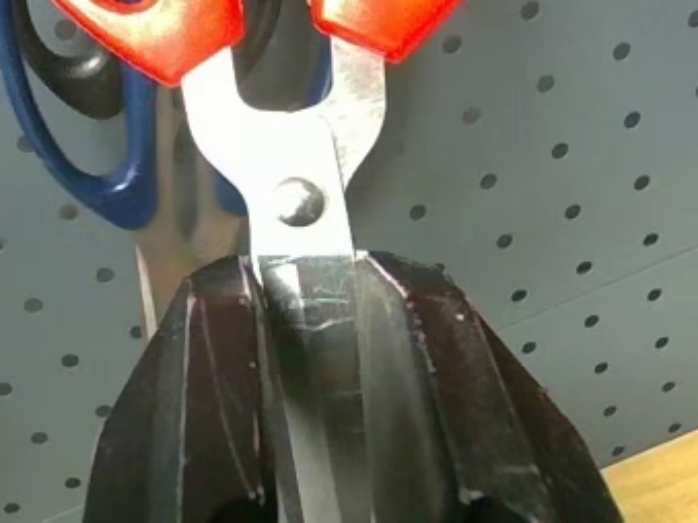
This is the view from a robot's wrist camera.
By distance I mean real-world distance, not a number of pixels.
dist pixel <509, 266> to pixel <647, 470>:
12.0 cm
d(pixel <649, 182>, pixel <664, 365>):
8.4 cm
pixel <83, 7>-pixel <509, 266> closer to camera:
pixel <83, 7>
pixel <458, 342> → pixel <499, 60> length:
17.2 cm
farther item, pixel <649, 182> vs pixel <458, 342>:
pixel <649, 182>
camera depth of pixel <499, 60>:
23.6 cm
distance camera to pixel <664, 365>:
32.3 cm
